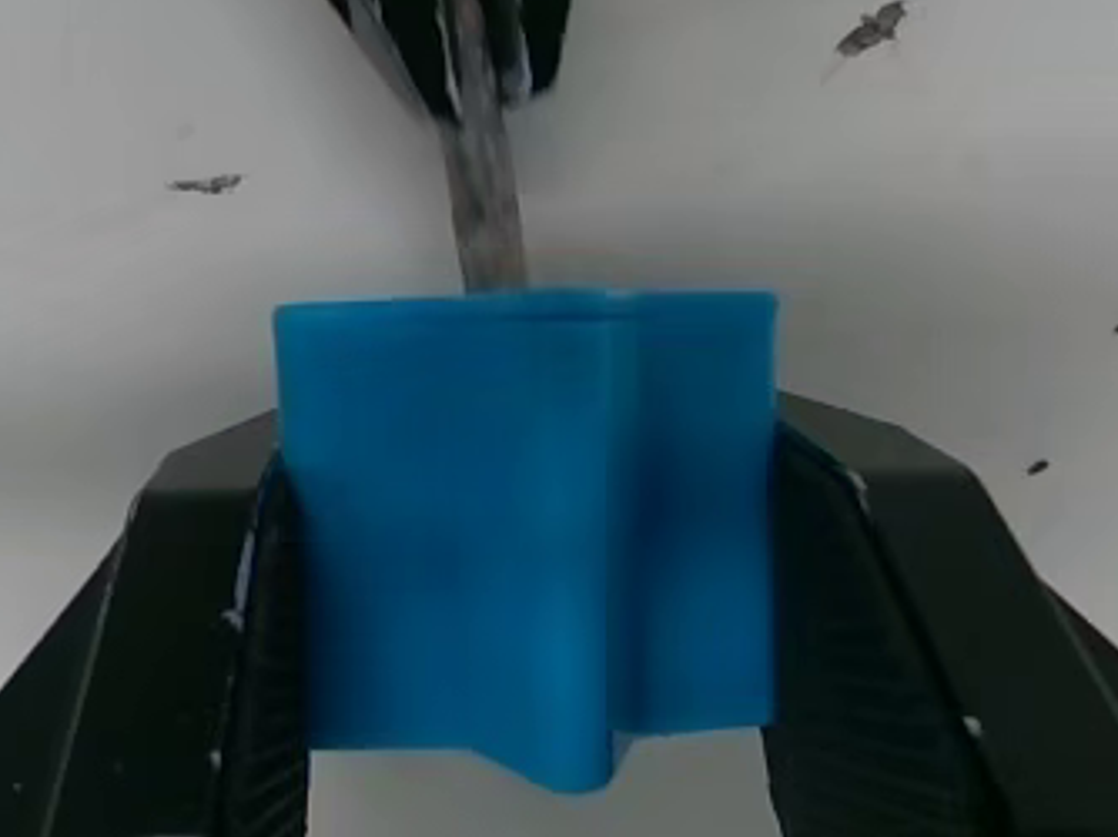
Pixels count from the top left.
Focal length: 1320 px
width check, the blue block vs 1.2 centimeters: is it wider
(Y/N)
Y
